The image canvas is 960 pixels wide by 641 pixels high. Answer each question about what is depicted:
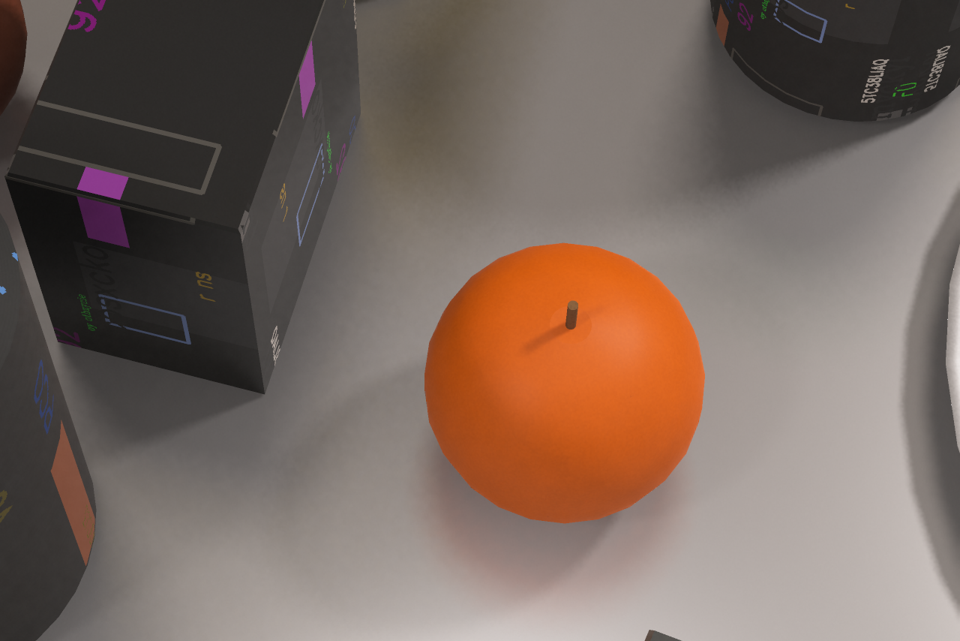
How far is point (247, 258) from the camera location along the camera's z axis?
556 mm

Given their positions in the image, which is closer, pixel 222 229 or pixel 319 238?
pixel 222 229

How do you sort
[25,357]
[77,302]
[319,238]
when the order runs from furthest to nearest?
1. [319,238]
2. [77,302]
3. [25,357]

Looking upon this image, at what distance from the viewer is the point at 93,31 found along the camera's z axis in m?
0.564

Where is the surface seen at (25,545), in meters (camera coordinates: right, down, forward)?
(-0.104, 0.051, 0.540)

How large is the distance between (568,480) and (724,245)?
0.110m

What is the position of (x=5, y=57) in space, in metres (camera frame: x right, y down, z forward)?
(-0.123, -0.068, 0.617)

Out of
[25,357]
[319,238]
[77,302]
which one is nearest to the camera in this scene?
[25,357]

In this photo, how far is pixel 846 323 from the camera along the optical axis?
632 millimetres

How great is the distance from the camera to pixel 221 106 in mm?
556

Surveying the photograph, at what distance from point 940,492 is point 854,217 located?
0.082 m

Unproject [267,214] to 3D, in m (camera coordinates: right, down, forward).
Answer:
(-0.051, -0.025, 0.565)

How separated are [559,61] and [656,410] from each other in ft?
0.470

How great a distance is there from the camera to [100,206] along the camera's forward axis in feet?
1.796

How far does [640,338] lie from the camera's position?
1.842ft

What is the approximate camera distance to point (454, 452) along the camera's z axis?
57.4 cm

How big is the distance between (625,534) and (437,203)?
10.8 centimetres

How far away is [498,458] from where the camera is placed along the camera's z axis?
56.3cm

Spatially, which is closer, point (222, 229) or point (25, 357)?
point (25, 357)

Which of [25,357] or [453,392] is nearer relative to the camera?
[25,357]

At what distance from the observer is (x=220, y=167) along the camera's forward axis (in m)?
0.548

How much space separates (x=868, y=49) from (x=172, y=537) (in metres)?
0.221

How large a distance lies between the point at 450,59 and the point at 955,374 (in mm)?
167
